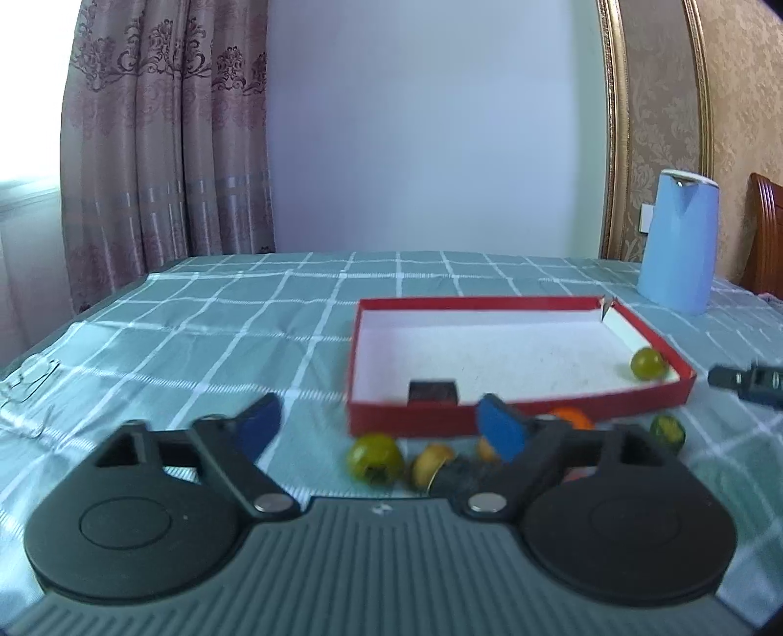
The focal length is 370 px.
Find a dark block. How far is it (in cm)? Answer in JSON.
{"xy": [433, 392], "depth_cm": 23.9}
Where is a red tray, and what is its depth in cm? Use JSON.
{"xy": [542, 405], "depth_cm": 22.2}
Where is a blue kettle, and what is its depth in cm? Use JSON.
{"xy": [678, 240], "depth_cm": 43.0}
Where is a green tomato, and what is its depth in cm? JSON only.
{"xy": [649, 363], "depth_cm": 27.2}
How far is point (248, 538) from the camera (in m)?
0.049
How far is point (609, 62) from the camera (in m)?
0.737
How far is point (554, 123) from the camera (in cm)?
95.5
